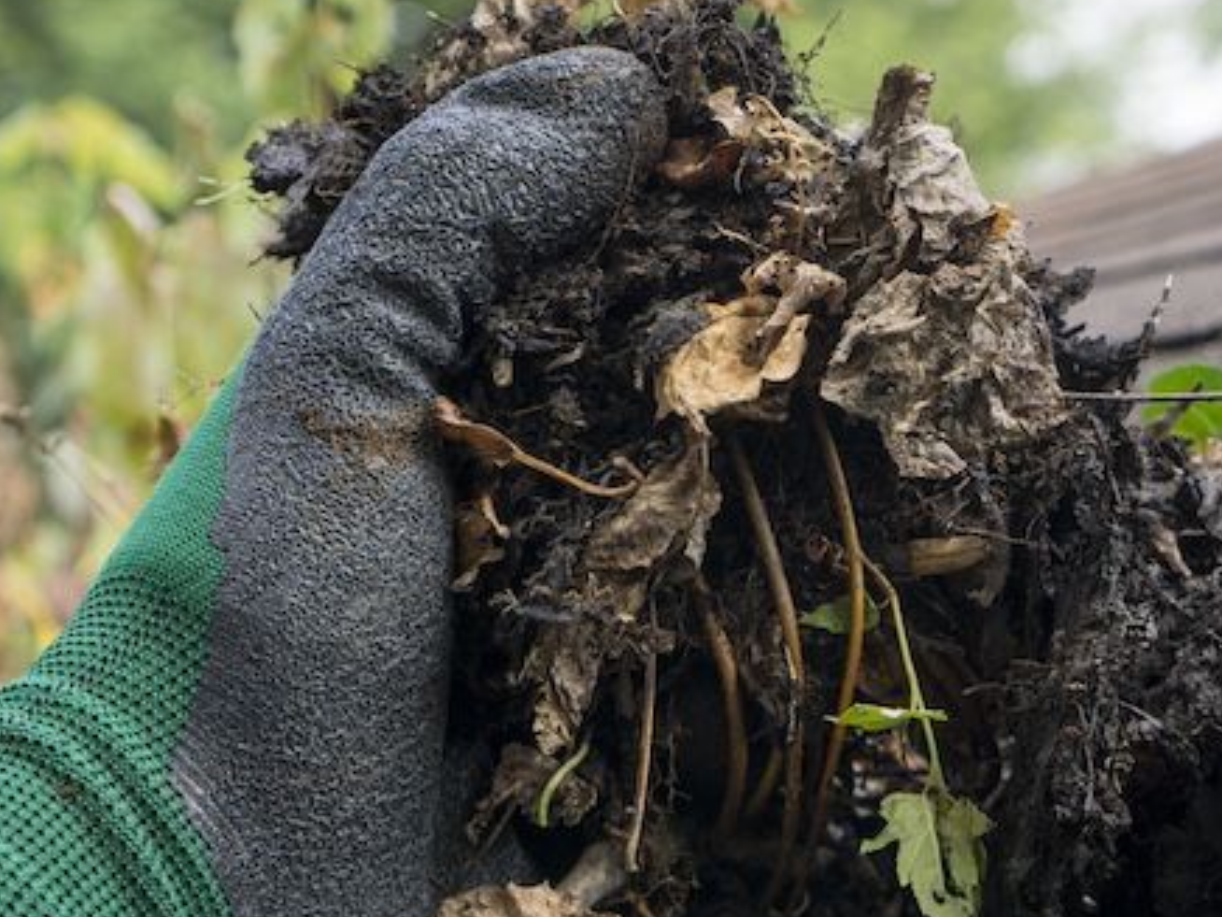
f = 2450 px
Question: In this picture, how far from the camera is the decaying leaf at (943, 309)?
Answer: 39.0 centimeters

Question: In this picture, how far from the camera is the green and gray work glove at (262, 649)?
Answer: 38.6 centimeters

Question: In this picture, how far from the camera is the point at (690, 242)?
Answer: 41.7 centimeters

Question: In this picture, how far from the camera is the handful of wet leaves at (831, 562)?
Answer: 39.9 centimeters

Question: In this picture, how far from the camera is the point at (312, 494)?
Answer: 39.1 centimeters

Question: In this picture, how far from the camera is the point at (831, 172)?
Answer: 41.5 centimeters

